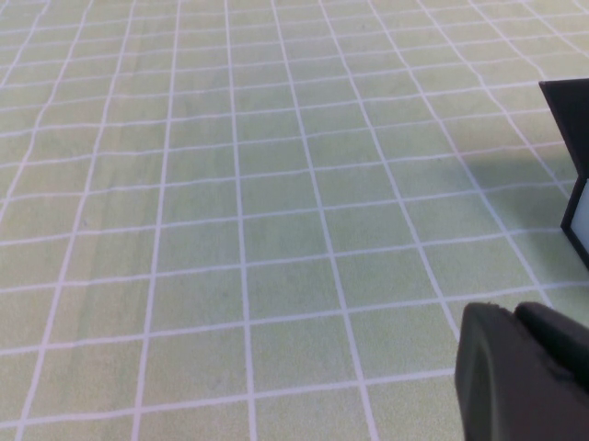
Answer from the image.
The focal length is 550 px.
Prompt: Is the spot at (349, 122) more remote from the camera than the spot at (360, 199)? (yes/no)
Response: Yes

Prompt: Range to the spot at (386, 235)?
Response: Approx. 0.307 meters

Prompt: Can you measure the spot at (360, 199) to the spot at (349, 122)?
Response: Approx. 0.086 meters

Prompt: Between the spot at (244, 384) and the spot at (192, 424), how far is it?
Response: Approx. 0.027 meters

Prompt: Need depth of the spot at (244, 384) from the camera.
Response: Approx. 0.244 meters

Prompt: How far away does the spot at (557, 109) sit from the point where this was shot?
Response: Approx. 0.284 meters

